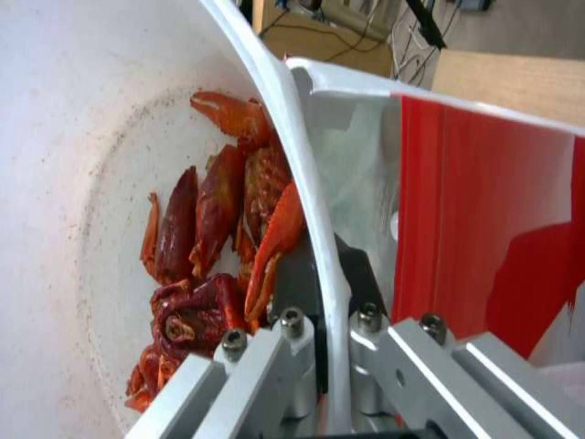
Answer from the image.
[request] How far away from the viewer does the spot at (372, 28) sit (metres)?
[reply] 1.967 m
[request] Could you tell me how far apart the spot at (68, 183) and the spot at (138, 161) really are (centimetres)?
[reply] 4.4 cm
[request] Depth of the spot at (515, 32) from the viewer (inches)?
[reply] 45.7 in
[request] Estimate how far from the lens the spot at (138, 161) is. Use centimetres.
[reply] 19.2 cm
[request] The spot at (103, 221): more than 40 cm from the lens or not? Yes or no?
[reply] no
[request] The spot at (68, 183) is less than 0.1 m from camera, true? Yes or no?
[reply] no
